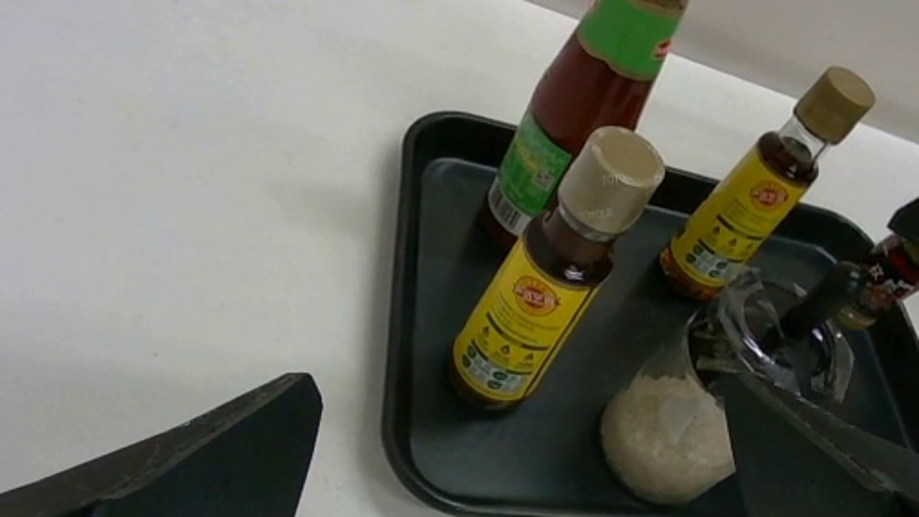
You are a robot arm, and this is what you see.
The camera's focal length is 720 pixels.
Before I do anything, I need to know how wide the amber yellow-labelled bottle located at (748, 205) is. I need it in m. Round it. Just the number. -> 0.04
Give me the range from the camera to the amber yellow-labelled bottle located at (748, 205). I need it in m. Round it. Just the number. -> 0.38
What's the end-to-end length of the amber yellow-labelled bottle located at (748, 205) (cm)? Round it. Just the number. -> 15
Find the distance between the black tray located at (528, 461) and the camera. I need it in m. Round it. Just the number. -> 0.33
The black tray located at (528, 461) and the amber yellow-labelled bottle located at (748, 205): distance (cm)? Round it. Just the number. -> 18
